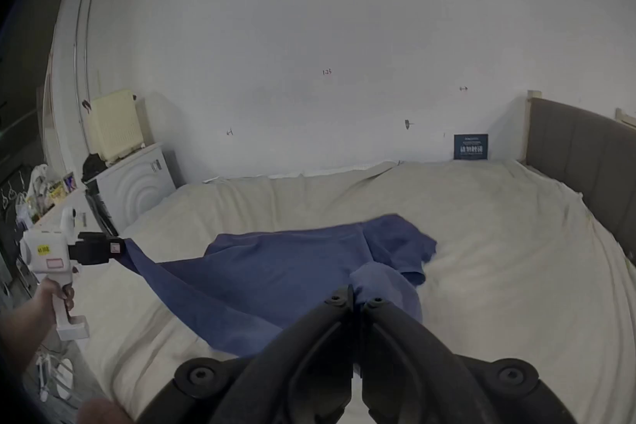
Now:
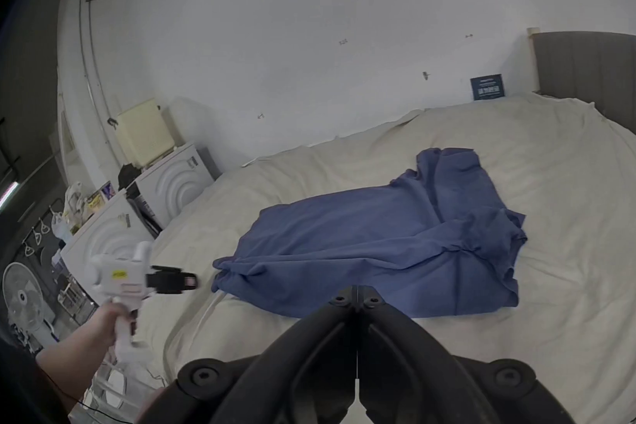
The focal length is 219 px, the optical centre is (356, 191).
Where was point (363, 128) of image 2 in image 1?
[332, 167]
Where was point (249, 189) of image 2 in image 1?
[201, 220]
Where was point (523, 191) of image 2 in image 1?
[475, 314]
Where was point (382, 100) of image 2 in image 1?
[356, 142]
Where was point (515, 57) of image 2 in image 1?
[507, 118]
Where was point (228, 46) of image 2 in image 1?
[211, 51]
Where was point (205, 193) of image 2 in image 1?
[163, 204]
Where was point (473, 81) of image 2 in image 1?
[457, 137]
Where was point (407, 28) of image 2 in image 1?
[397, 69]
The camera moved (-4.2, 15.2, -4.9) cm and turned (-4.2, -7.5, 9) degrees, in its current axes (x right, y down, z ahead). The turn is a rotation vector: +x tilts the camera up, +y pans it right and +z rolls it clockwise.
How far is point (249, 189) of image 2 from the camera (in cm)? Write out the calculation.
Same point in image 1: (201, 220)
Lens distortion: too large to triangulate
Depth by eye ≈ 84.9 cm
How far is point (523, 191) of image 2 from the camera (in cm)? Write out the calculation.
Same point in image 1: (475, 314)
Lens distortion: too large to triangulate
Depth by eye ≈ 33.6 cm
